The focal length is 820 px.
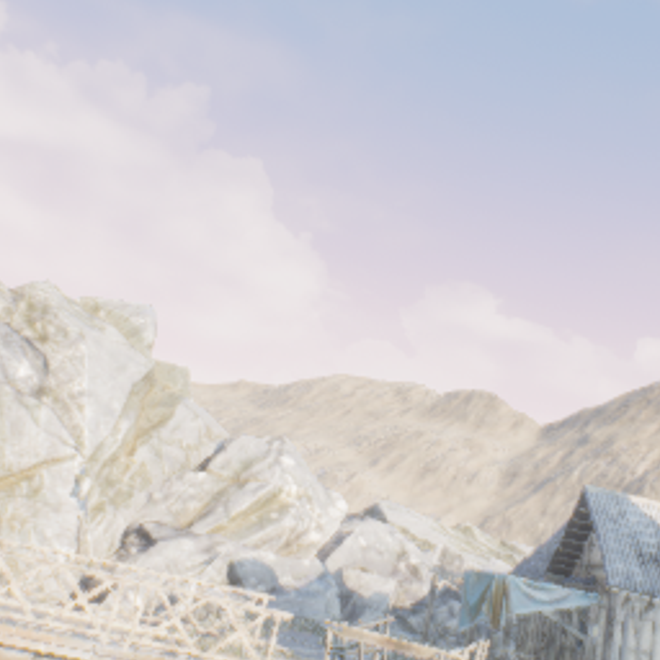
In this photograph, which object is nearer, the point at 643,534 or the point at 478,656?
the point at 478,656

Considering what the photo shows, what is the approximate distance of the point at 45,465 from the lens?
115ft

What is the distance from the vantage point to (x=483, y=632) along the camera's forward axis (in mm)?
35372

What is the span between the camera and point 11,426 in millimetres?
34774

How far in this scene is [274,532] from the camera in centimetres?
3700

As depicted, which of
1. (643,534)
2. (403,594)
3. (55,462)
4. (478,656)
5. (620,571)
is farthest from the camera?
(403,594)

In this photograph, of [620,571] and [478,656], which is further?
[620,571]

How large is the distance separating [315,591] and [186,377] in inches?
737

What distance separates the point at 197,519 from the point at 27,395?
8712 millimetres

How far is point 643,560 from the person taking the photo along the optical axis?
25466 mm

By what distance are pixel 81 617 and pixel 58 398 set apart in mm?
19058

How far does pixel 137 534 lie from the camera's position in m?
35.8

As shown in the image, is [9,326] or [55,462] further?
[9,326]

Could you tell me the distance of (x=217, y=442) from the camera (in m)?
43.8

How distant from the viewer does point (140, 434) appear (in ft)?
132

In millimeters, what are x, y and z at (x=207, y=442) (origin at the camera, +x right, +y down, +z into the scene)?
(-5888, 5400, 43198)

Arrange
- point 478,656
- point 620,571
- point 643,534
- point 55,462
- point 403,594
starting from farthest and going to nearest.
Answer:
point 403,594, point 55,462, point 643,534, point 620,571, point 478,656

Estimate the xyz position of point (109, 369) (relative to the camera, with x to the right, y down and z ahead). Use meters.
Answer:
(-9.94, 1.62, 39.84)

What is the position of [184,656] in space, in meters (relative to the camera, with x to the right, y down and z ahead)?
(-2.68, 6.17, 17.05)

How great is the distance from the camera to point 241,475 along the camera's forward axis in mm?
39528

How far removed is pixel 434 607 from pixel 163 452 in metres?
14.2

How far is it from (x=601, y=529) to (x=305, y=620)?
11299 millimetres

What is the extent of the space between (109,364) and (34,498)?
768 cm
